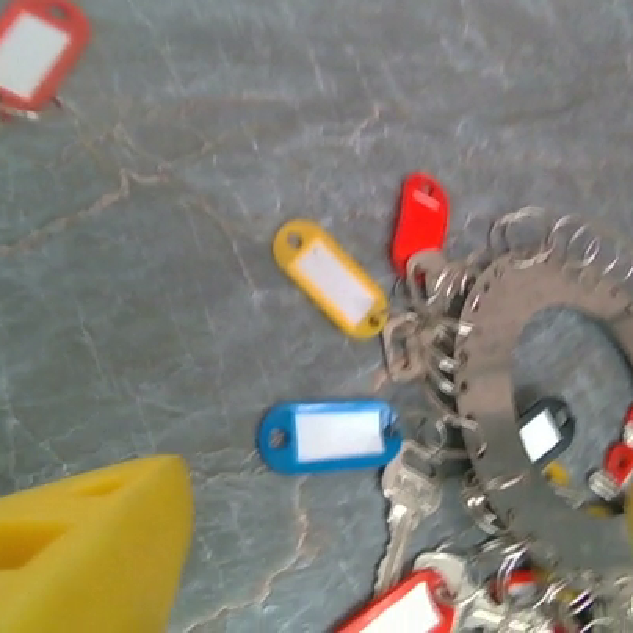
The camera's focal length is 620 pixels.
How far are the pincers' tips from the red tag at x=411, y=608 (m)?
The red tag at x=411, y=608 is 0.12 meters away.
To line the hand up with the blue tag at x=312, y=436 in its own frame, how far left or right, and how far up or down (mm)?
Shift 30 millimeters left and 59 millimeters down.
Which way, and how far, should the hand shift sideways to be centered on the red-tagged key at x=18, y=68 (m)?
0.11 meters left.
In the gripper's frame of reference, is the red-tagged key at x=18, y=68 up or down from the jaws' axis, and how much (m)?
Move 0.04 meters up.
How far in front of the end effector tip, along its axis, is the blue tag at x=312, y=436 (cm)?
8 centimeters in the pointing direction.
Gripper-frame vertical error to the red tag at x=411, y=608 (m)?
Go 0.11 meters down.
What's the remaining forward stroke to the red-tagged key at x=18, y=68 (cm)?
Roughly 11 centimeters ahead of the tips.
